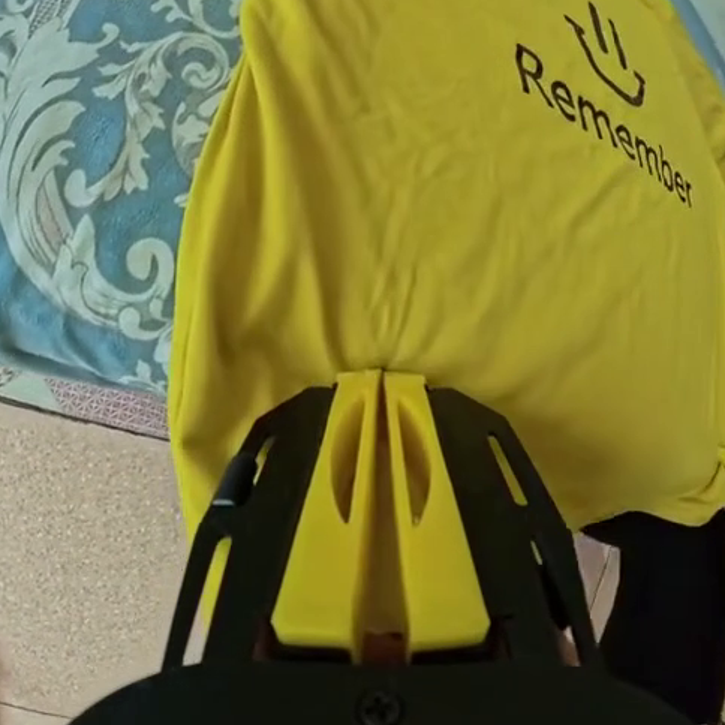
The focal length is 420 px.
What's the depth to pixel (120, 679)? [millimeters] 768
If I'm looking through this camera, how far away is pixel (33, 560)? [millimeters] 701
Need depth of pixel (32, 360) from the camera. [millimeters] 218
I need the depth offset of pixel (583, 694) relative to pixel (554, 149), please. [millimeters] -301
